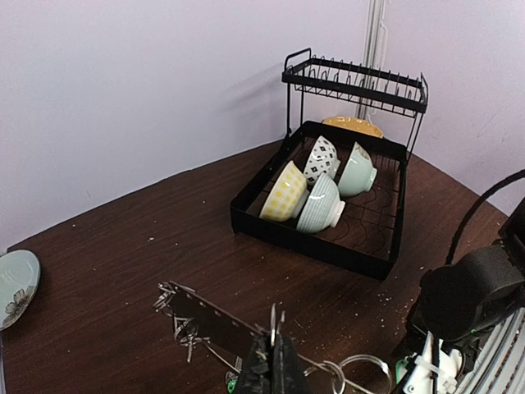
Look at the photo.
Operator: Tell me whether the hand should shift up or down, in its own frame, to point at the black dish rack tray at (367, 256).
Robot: down
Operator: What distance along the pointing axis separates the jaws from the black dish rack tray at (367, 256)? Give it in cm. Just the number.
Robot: 25.4
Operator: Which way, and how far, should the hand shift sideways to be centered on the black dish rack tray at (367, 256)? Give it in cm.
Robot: right by 13.6
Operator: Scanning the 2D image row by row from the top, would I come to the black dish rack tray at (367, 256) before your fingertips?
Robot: yes
